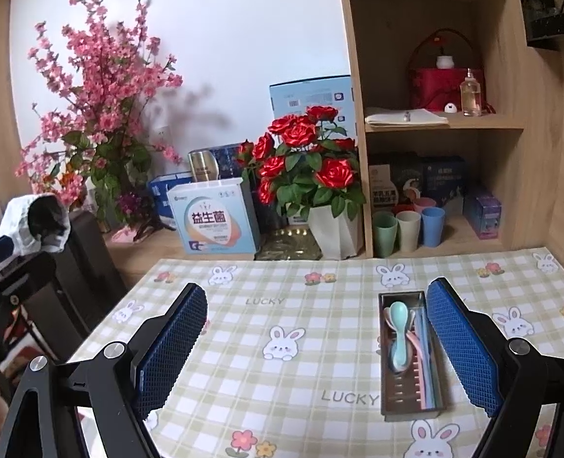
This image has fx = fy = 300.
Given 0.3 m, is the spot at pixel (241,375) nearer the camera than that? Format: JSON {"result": false}
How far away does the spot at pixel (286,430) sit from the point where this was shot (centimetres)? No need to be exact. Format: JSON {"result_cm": 40}
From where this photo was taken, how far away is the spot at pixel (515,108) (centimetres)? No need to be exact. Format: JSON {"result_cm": 55}
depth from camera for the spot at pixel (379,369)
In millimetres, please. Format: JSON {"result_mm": 474}
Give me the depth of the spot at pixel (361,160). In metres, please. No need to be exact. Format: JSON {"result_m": 0.67}
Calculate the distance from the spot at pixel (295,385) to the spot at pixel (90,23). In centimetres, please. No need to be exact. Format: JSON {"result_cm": 142}
